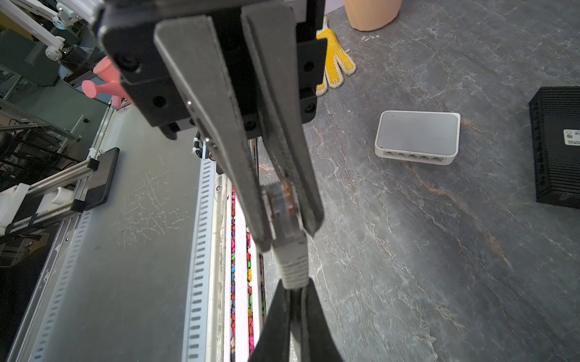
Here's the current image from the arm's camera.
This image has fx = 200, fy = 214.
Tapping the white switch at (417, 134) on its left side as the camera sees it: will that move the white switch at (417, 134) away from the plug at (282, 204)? yes
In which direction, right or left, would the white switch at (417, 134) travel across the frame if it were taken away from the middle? right
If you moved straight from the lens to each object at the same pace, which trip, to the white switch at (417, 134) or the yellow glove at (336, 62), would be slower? the yellow glove
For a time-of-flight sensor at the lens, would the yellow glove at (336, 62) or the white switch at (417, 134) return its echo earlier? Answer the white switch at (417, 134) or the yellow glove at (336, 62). the white switch
